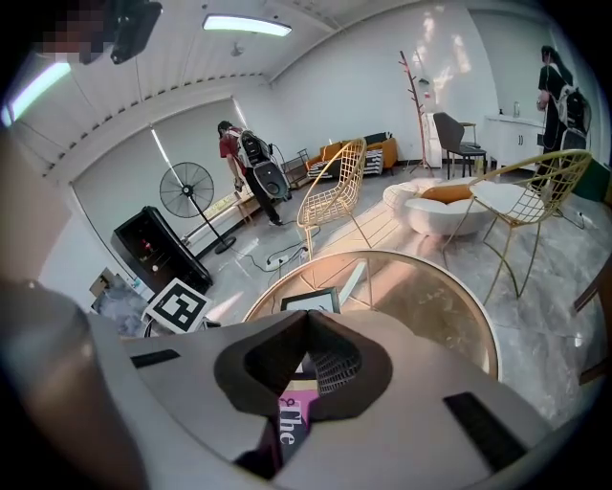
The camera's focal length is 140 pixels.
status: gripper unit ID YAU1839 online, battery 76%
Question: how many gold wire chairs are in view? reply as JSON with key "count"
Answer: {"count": 2}

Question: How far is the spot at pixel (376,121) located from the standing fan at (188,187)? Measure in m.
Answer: Roughly 3.30 m in a straight line.

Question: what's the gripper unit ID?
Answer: The gripper unit ID is YAU1839.

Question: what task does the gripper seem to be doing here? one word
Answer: Grasping

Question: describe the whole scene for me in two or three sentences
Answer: A gripper is over a pink and black item with white lettering, with a round glass-topped table just ahead. Beyond it is a bright white-walled room with gold wire chairs, low white rounded seating, a floor fan and a coat rack. Two people wearing backpack-like gear stand farther back, one on the left and one on the right.

